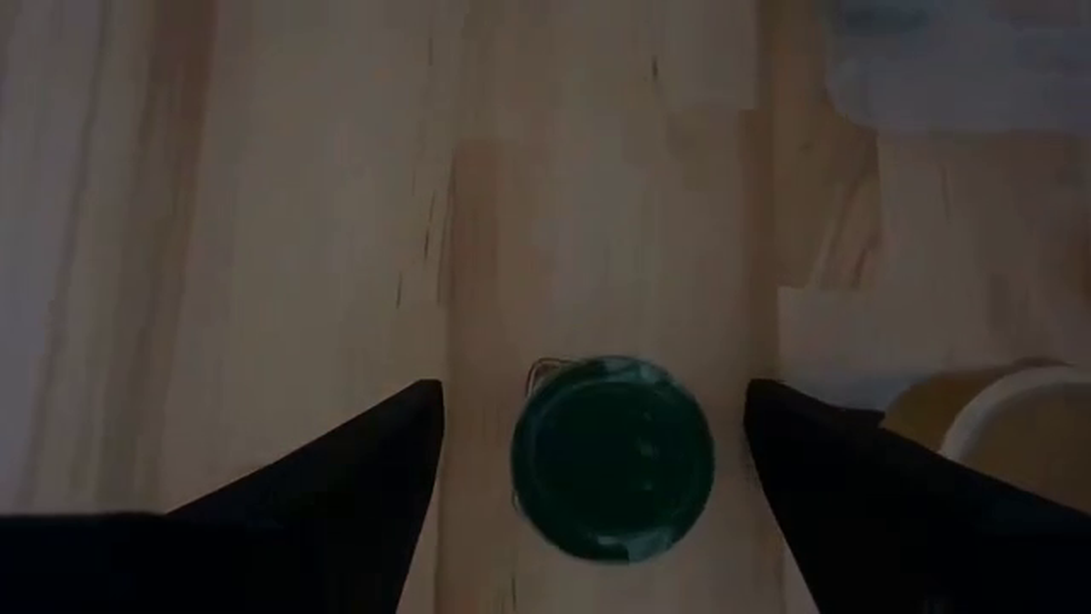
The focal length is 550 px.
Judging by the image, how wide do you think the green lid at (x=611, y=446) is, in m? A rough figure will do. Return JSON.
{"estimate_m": 0.04}
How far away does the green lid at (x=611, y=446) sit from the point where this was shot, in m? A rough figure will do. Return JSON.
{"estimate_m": 0.12}
